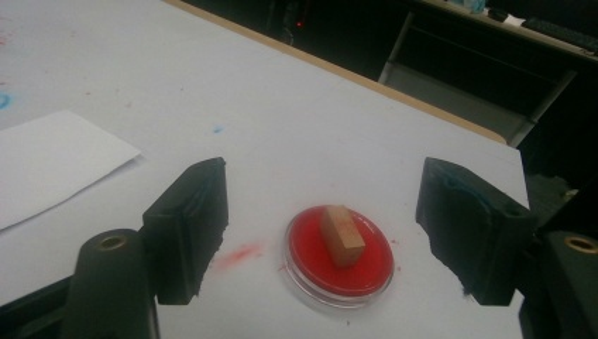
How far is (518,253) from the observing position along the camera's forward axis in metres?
0.068

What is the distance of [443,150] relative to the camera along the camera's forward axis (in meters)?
0.397

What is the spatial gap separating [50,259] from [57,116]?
0.156 meters

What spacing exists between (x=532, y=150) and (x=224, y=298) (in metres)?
1.905

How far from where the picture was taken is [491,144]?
0.445 meters

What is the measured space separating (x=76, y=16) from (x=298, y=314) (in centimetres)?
52.5

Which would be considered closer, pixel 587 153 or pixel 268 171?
pixel 268 171

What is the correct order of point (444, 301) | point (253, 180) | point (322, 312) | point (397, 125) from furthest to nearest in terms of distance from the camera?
1. point (397, 125)
2. point (253, 180)
3. point (444, 301)
4. point (322, 312)

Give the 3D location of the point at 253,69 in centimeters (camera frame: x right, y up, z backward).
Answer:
(-6.6, 14.5, -44.9)

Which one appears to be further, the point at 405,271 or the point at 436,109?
the point at 436,109

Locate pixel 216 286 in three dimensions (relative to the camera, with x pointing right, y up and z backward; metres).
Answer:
(-0.051, -0.073, -0.190)

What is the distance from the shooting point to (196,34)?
504 millimetres

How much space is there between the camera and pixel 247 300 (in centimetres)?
18.8

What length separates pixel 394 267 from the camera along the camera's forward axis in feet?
0.709

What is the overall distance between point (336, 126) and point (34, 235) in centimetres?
29.8

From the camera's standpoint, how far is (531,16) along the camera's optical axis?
4.664 feet

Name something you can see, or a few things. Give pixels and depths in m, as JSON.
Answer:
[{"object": "wooden block", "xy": [343, 235], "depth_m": 0.195}, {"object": "red dish", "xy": [309, 264], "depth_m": 0.198}]

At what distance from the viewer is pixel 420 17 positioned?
56.68 inches
